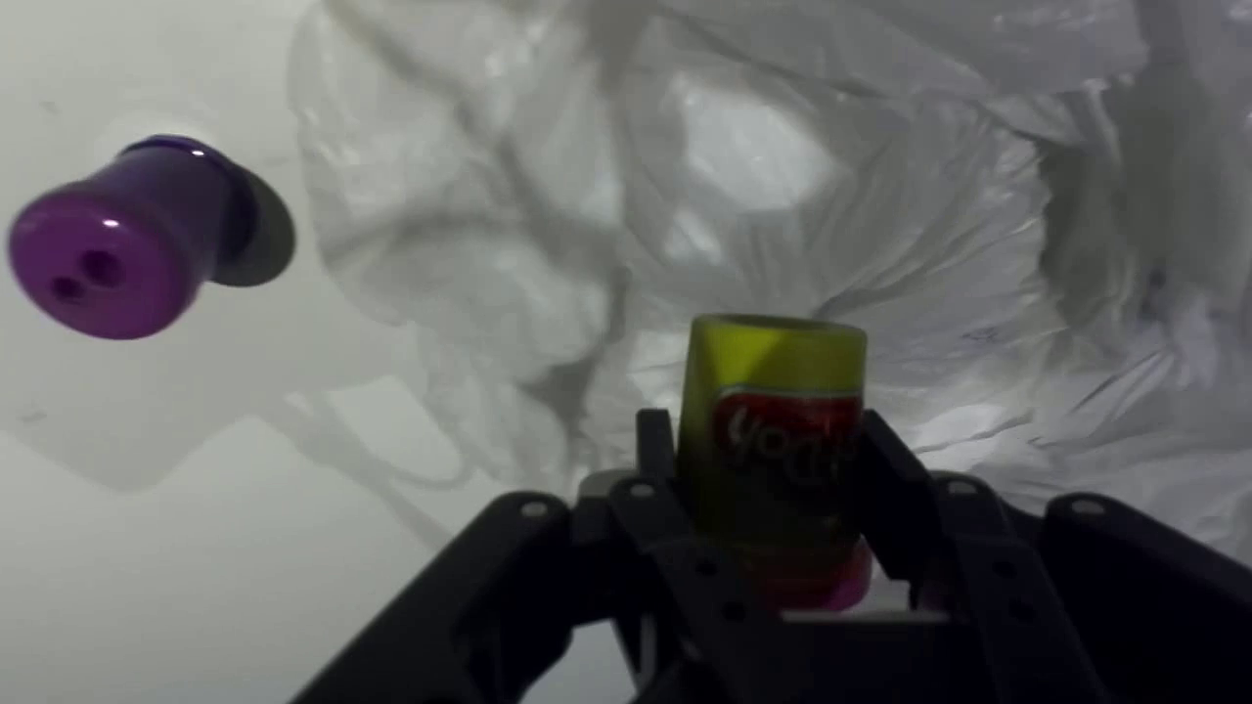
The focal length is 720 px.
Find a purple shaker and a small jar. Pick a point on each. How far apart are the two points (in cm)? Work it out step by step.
Purple shaker: at (141, 231), depth ≈ 19.5 cm
Small jar: at (773, 439), depth ≈ 14.9 cm
Difference across the image ≈ 17.0 cm
Depth difference = 19.5 − 14.9 = 4.6 cm
Total distance = √(difference across the image² + depth difference²) = √(17.0² + 4.6²) = 17.6 cm
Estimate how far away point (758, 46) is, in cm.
22.2
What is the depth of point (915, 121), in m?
0.24
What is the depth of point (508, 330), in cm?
28.2
